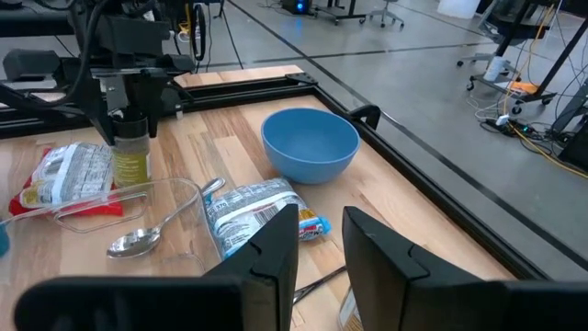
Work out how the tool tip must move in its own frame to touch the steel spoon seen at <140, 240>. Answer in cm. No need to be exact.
You'd move 19 centimeters to the left, 14 centimeters down and 20 centimeters forward.
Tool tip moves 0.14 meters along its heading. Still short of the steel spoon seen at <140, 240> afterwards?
yes
